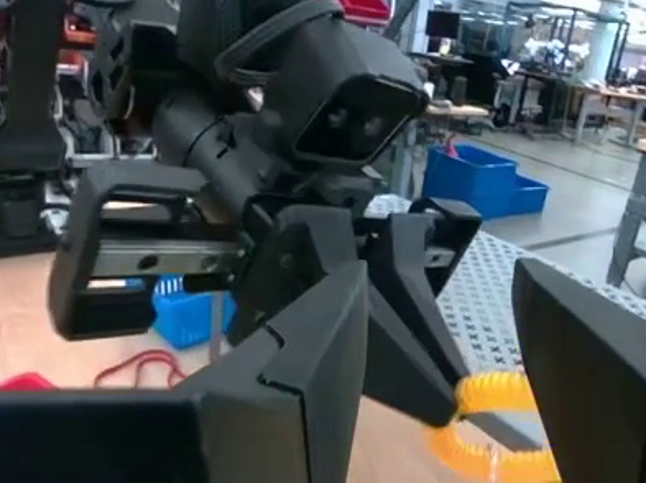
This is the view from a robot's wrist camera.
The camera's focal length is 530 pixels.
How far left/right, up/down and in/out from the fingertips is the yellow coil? 2 centimeters right, 6 centimeters down, 3 centimeters forward
